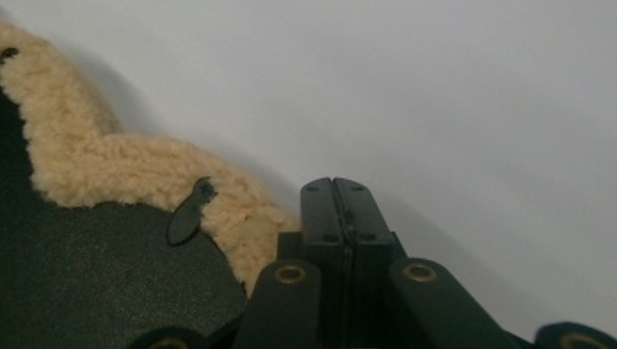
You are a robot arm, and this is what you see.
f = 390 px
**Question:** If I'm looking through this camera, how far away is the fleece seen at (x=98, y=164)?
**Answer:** 154 millimeters

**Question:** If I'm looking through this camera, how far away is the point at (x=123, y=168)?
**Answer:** 152 millimeters

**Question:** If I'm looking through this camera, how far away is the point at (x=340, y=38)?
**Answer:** 172 millimeters

